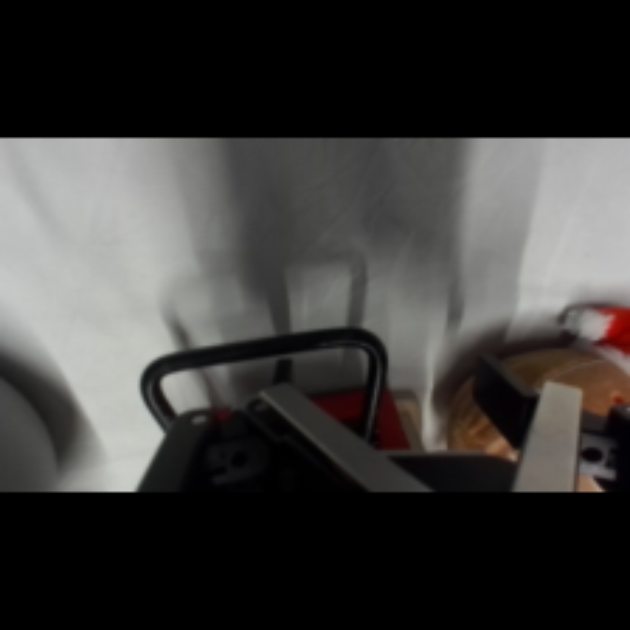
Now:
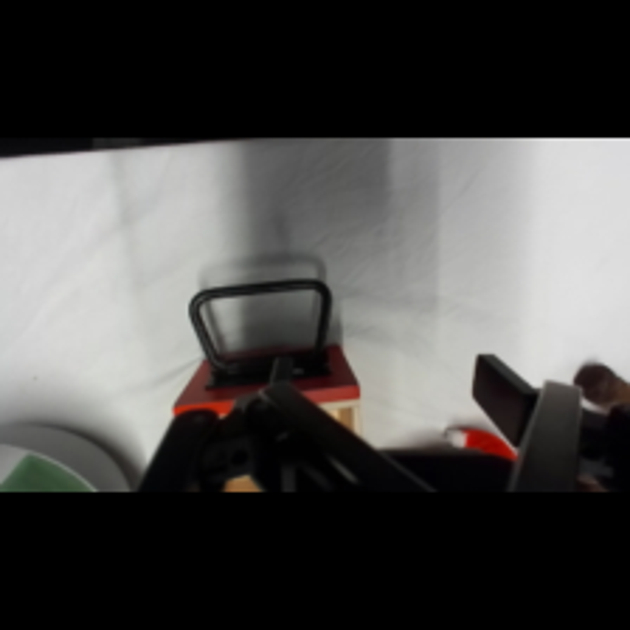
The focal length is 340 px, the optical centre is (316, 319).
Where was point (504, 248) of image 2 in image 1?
out of view
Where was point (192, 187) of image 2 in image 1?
out of view
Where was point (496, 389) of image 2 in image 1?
on the gripper
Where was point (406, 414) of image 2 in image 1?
[500, 287]
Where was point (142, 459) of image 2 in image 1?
[56, 368]
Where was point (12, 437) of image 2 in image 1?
out of view
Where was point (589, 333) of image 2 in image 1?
out of view
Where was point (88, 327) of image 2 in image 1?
out of view
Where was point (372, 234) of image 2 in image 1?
out of view
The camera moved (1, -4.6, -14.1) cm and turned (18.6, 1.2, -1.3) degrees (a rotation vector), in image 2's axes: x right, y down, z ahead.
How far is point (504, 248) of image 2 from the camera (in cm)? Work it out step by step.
Same point in image 1: out of view, so can't triangulate
Estimated depth ≈ 29.2 cm
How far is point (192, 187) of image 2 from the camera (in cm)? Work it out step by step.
Same point in image 1: out of view, so can't triangulate
Estimated depth ≈ 26.1 cm
